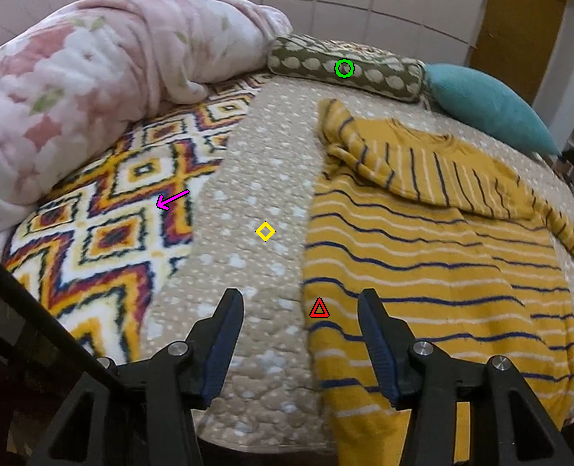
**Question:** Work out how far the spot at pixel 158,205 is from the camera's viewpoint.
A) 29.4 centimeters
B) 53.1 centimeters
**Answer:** A)

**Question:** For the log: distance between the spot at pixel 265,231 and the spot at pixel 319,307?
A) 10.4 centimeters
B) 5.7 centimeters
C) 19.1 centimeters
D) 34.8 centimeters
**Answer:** A)

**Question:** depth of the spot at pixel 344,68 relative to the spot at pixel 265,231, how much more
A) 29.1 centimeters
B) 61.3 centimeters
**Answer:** A)

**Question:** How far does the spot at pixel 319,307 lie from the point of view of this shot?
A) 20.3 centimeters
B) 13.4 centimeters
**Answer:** A)

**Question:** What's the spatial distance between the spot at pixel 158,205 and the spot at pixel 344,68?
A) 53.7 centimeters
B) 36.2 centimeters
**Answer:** A)

